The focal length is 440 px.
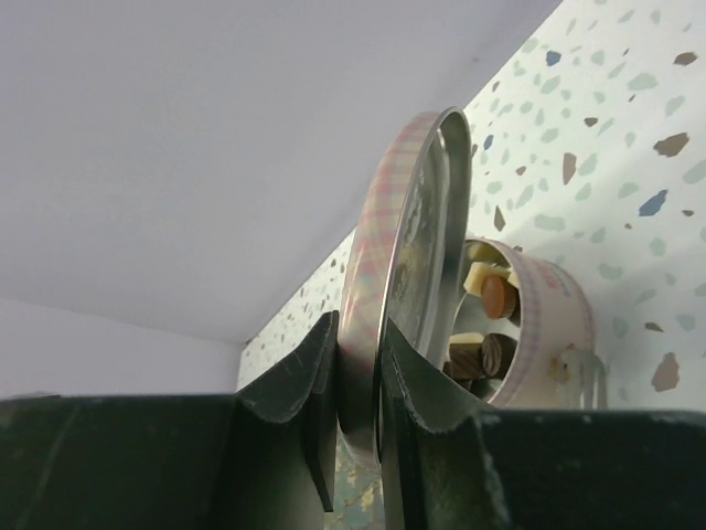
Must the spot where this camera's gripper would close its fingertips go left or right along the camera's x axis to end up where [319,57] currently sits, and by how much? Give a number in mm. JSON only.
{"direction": "left", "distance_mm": 44}

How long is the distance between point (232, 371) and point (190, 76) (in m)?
0.794

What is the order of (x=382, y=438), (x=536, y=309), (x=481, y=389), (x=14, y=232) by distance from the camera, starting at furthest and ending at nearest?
(x=14, y=232) > (x=481, y=389) > (x=536, y=309) > (x=382, y=438)

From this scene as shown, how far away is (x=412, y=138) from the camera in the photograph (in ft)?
0.427

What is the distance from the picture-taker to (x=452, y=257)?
8.67 inches

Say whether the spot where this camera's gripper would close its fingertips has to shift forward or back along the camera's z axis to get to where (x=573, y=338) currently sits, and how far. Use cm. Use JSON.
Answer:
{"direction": "forward", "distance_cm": 11.9}

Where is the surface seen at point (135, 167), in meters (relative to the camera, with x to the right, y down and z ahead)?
(-0.310, -0.143, 0.590)

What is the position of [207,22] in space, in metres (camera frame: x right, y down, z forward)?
(-0.153, -0.248, 0.428)

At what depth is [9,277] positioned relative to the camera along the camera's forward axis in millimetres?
827

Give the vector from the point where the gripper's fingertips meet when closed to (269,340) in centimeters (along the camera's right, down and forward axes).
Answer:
(-19.0, 12.5, 75.4)

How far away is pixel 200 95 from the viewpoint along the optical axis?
0.499 m

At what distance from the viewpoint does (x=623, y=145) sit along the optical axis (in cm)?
29.7

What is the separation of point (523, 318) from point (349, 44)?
0.348m

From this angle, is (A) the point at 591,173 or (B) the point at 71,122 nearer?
(A) the point at 591,173

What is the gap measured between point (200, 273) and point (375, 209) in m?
0.778

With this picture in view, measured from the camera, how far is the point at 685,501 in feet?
0.098

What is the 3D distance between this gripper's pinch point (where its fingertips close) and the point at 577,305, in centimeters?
19.6

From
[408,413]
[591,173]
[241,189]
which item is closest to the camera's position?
[408,413]

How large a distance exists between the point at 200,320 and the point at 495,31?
0.840m

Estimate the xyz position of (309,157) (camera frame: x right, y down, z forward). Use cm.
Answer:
(-7.0, -15.4, 58.4)

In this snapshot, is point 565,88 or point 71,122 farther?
point 71,122

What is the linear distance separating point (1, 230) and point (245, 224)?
1.311ft

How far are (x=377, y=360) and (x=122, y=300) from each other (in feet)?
3.132

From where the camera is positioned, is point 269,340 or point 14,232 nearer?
point 14,232

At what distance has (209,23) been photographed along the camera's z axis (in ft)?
1.408

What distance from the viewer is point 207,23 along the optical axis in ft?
1.408

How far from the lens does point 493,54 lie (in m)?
0.462
